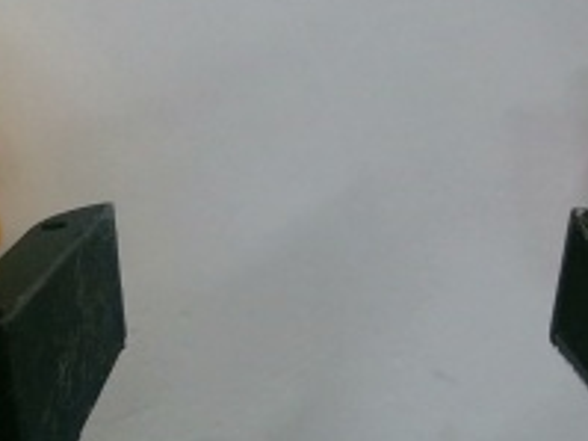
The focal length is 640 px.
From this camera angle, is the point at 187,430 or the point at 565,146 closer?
the point at 187,430

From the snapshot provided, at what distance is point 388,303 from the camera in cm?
19.5

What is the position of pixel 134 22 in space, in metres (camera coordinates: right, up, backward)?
(-0.057, 0.070, -0.234)

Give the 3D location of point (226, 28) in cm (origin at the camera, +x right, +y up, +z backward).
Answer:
(-2.5, 7.0, -23.9)

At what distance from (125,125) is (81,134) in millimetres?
14

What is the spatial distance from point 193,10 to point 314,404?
0.491ft

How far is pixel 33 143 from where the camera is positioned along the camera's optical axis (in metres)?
0.203

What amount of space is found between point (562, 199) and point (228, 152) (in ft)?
0.385

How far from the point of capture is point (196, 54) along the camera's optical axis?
0.231 meters

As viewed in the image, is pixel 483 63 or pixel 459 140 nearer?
pixel 459 140

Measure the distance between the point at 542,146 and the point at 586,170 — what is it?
18 mm

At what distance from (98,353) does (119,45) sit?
0.509ft

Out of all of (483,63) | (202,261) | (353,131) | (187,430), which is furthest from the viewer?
(483,63)

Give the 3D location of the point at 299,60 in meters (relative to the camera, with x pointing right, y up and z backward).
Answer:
(0.002, 0.058, -0.237)

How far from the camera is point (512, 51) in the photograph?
257 mm

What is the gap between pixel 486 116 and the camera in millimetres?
238

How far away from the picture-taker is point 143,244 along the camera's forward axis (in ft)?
0.628

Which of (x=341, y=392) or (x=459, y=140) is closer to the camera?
(x=341, y=392)

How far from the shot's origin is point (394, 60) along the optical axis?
245 millimetres

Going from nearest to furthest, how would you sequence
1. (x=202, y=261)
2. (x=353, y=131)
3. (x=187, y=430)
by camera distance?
1. (x=187, y=430)
2. (x=202, y=261)
3. (x=353, y=131)

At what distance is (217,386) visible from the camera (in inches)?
6.85

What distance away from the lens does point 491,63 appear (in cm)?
25.2
